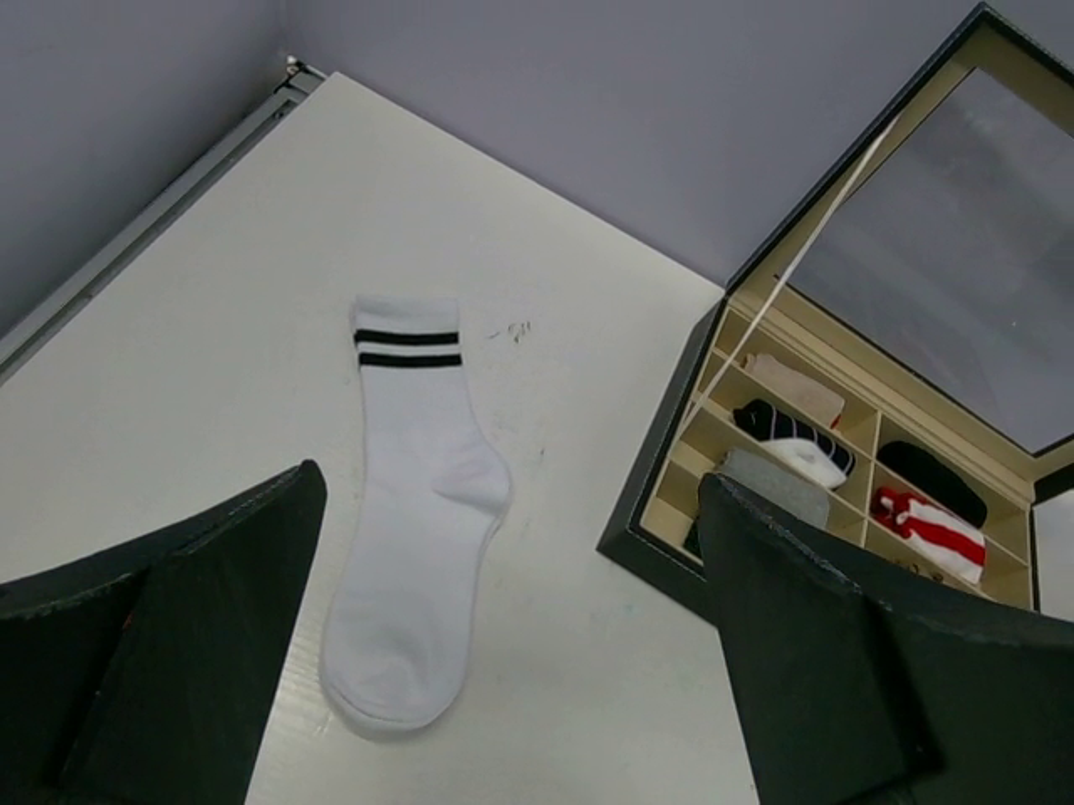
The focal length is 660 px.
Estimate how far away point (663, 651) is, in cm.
42.9
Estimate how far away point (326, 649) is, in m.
0.349
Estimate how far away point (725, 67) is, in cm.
48.4
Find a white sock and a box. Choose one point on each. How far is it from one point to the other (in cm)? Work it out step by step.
White sock: pixel (438, 482), depth: about 42.1 cm
Box: pixel (927, 306), depth: about 54.5 cm
Gap across the image: about 41.2 cm
Depth gap = 54.5 - 42.1 = 12.4 cm
Straight-line distance = sqrt(gap across the image^2 + depth gap^2) = sqrt(41.2^2 + 12.4^2) = 43.0 cm
